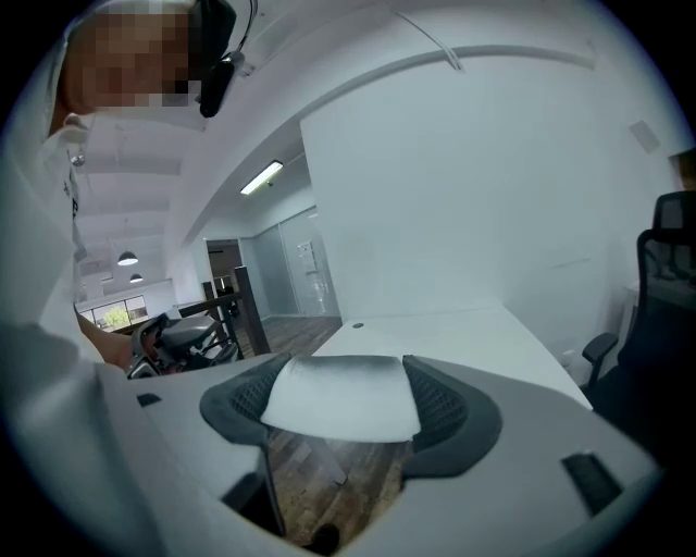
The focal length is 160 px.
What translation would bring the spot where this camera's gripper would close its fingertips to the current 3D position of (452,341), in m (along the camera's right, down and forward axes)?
(0.404, 0.185, 0.429)

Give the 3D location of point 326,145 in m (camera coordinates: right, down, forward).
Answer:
(-0.135, -0.872, 0.905)

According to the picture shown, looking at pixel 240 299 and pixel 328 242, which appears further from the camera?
pixel 240 299

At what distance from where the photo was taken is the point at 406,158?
0.730m

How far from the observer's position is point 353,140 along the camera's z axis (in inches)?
32.46

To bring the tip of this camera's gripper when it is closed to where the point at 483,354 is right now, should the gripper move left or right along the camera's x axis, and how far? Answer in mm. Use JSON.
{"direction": "right", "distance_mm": 443}

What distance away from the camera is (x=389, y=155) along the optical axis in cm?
76.1

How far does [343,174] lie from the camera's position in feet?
2.947

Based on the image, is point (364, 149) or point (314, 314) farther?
point (314, 314)

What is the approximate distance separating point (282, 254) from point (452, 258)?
14.999 ft

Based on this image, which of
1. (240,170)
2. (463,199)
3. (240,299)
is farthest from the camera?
(240,299)

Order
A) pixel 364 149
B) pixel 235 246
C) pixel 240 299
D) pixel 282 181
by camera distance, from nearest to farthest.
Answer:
pixel 364 149
pixel 240 299
pixel 282 181
pixel 235 246

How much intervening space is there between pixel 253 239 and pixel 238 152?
428.3 cm

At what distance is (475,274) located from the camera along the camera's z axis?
692 mm

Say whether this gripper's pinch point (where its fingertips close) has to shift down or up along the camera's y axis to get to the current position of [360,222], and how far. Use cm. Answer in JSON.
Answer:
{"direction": "up", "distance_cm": 37.0}

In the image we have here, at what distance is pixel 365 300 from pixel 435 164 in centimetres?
84.0

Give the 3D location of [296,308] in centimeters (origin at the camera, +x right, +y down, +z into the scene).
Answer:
(-151.4, 90.6, 471.7)

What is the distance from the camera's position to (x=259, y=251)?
16.417 ft

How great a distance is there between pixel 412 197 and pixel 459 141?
1.305ft

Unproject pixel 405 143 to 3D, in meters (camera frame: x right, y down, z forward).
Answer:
(0.310, -0.725, 0.711)

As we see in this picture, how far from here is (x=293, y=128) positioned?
1.033m

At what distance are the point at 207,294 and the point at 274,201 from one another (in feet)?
9.904

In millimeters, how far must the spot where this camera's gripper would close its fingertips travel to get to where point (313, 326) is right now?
3758

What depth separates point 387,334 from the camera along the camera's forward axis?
0.729m

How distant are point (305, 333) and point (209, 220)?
2802 mm

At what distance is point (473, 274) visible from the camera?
697 millimetres

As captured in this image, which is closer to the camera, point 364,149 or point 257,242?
point 364,149
